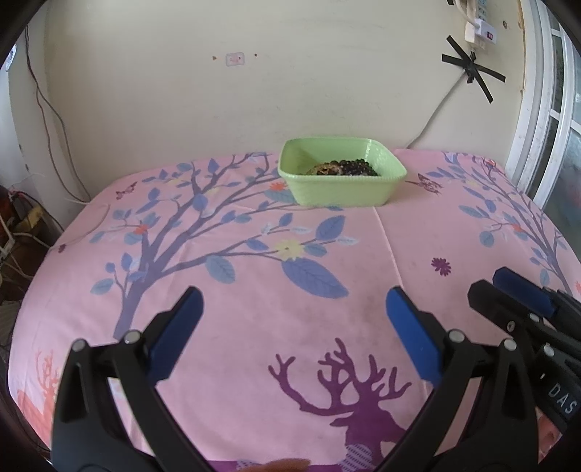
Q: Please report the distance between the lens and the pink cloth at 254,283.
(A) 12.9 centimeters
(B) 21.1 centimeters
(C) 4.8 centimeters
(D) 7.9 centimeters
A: (B) 21.1 centimeters
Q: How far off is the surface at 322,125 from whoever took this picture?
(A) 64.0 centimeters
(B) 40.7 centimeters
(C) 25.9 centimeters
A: (B) 40.7 centimeters
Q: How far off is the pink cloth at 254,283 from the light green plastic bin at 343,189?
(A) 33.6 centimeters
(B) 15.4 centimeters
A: (B) 15.4 centimeters
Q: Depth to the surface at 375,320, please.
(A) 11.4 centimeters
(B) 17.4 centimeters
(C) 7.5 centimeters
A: (B) 17.4 centimeters
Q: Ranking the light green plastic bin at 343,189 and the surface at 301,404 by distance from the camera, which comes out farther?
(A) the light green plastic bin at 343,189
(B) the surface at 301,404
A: (A) the light green plastic bin at 343,189
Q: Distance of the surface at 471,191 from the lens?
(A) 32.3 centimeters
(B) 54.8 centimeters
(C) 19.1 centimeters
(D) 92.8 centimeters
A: (A) 32.3 centimeters
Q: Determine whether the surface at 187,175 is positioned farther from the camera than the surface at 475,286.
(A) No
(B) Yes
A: (B) Yes
